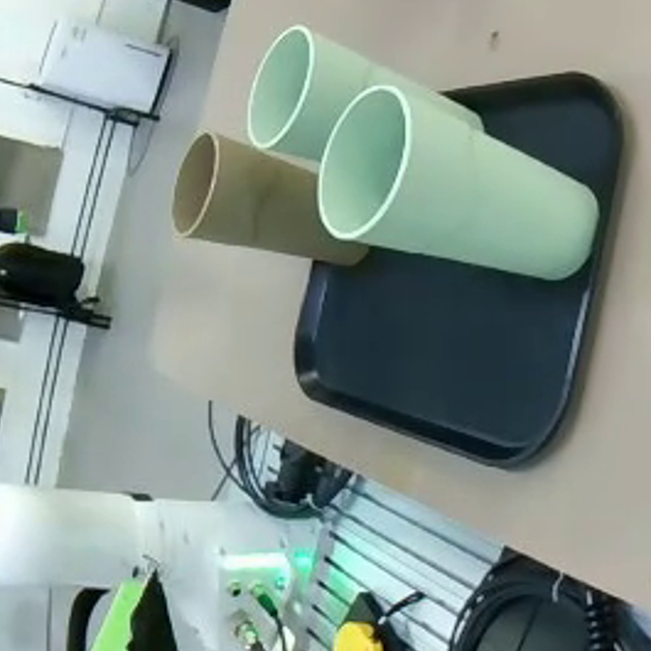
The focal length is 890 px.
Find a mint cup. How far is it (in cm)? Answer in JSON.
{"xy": [413, 180], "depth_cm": 44.3}
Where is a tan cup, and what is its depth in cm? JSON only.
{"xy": [244, 197], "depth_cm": 65.9}
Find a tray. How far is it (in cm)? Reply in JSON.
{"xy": [445, 352], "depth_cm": 64.2}
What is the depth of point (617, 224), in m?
0.531
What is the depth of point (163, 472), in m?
3.245
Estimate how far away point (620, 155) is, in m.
0.522
